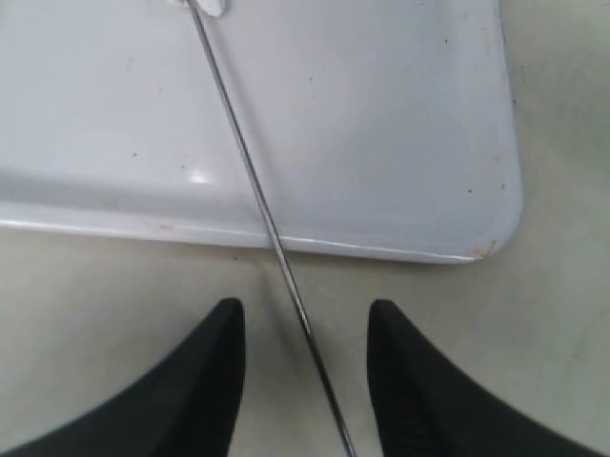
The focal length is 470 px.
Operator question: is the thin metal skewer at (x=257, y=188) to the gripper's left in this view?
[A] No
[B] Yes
[B]
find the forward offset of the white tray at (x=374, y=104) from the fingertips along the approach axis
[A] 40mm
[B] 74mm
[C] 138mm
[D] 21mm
[B]
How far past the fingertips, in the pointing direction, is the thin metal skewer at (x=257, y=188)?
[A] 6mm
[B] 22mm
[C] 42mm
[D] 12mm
[C]
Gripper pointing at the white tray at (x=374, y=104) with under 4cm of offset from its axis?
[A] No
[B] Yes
[A]
